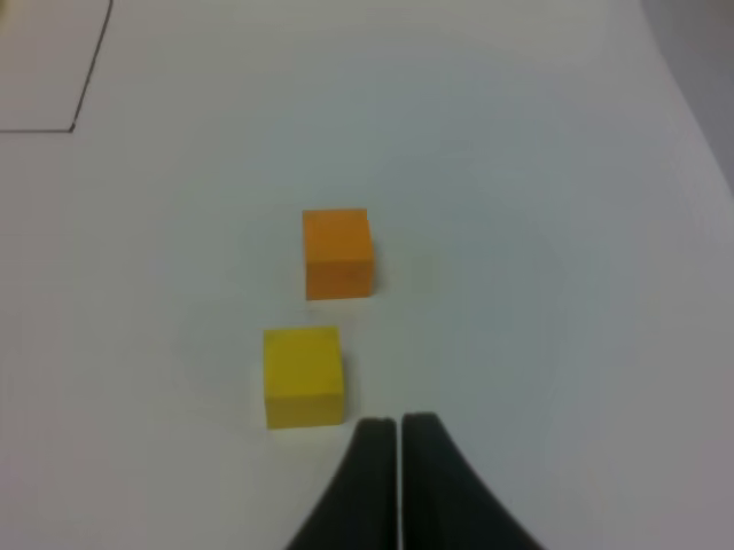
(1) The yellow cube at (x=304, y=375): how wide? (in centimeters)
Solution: ~4.0 centimeters
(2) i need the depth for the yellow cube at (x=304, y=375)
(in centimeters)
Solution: ~35.8 centimeters
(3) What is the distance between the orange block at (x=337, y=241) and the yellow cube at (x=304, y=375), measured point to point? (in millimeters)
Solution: ~93 millimeters
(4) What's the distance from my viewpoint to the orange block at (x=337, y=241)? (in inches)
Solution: ~16.3 inches
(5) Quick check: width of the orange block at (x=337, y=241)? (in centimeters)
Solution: ~4.0 centimeters
